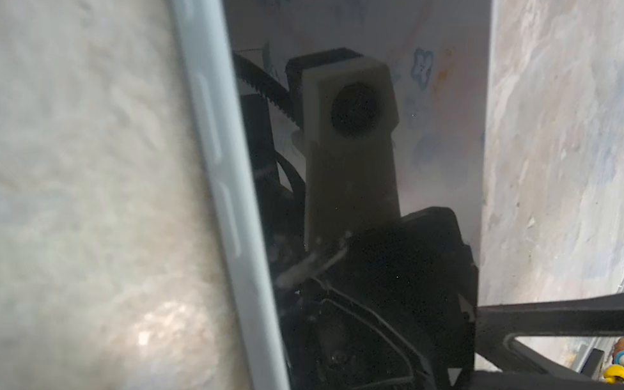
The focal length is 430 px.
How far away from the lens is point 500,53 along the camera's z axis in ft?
0.465

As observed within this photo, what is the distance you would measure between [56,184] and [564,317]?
13.6 centimetres

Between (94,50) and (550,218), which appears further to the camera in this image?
(550,218)

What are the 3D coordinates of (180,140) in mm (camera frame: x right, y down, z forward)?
(-19, -7, 66)

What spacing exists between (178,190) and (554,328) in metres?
0.122

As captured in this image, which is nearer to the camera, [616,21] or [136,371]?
[136,371]

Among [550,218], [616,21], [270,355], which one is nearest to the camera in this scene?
[270,355]

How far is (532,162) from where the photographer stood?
180 millimetres

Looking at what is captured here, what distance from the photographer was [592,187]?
271 millimetres

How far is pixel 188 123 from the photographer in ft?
0.219

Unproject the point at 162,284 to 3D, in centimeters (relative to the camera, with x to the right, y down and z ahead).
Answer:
(-2.3, 1.3, 6.6)

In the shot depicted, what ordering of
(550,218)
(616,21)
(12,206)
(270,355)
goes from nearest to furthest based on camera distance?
(12,206) < (270,355) < (550,218) < (616,21)

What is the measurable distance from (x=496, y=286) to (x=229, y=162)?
142 mm

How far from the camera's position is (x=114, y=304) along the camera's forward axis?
6.1 centimetres

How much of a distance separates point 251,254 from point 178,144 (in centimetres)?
1.9

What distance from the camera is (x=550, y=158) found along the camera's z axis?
197 mm

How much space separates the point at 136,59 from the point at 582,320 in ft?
0.441

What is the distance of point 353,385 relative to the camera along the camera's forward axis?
0.087 m

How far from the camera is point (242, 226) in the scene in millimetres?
69

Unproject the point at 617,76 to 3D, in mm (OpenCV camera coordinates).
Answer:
(189, -67, 269)

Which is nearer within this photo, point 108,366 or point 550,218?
point 108,366

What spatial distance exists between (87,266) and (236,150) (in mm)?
25

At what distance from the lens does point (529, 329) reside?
0.131 meters
